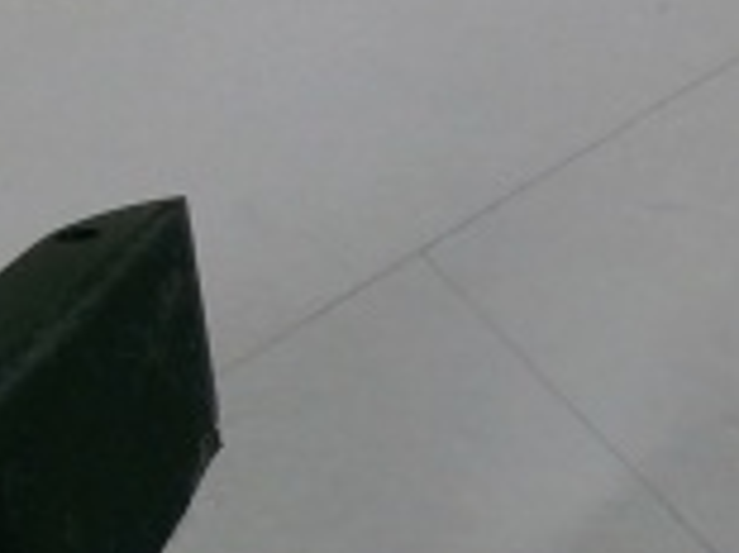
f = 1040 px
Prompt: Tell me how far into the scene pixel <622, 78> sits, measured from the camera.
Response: about 21.5 centimetres

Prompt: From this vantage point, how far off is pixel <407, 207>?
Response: about 20.0 centimetres

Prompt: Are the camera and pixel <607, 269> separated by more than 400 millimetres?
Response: no

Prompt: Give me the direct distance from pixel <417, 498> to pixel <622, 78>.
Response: about 10.3 centimetres

